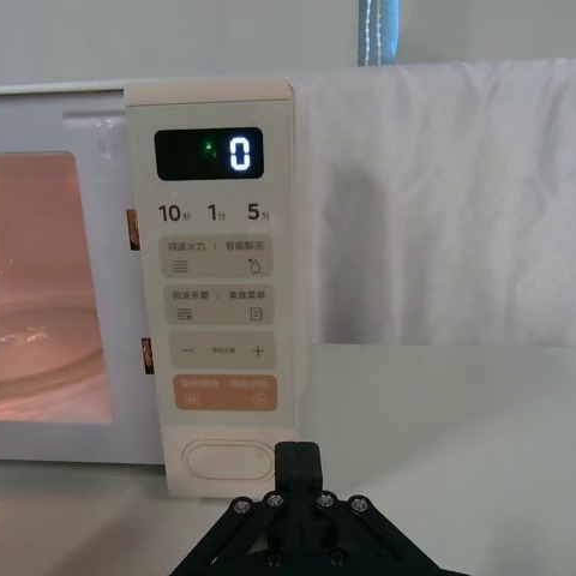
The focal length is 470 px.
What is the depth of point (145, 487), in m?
0.319
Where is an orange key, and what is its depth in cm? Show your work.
Position in the image: (227, 393)
Endpoints: (174, 393), (276, 393)
Apparent size = 276 - 174 = 102 px
True size: about 5.9 cm
Depth = focal length * true size / apparent size = 470 * 5.9 / 102 = 27.2 cm
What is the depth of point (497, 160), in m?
0.529
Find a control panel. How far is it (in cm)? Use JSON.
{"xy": [214, 276], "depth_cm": 24.9}
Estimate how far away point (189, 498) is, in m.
0.309
